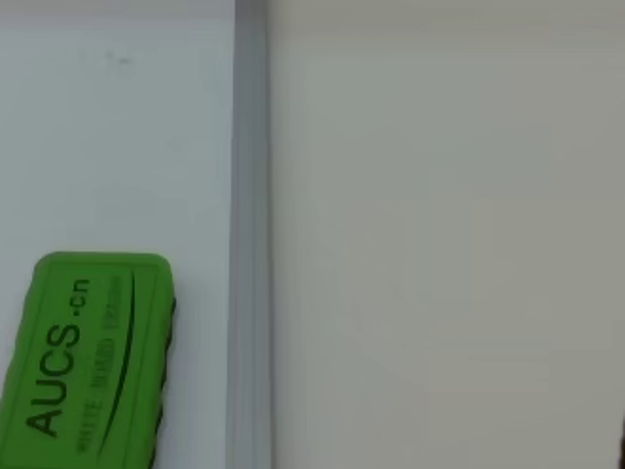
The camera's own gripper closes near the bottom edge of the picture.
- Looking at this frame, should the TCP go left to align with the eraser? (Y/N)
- Y
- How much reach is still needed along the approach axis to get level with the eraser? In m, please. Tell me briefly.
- Around 0.263 meters to go.
